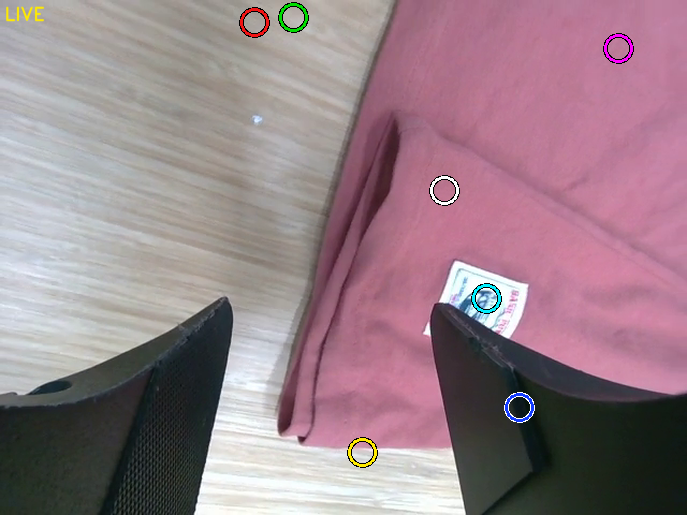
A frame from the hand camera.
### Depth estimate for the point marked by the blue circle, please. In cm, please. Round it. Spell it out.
eight centimetres

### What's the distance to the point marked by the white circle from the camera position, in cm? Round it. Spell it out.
nineteen centimetres

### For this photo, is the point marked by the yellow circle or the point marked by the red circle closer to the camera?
the point marked by the red circle

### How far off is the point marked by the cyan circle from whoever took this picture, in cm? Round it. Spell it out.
twenty-one centimetres

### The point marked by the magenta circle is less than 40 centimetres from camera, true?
yes

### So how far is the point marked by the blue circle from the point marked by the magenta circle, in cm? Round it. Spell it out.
twenty-one centimetres

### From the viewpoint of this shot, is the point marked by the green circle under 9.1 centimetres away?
no

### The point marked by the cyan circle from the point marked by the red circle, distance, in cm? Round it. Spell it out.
sixteen centimetres

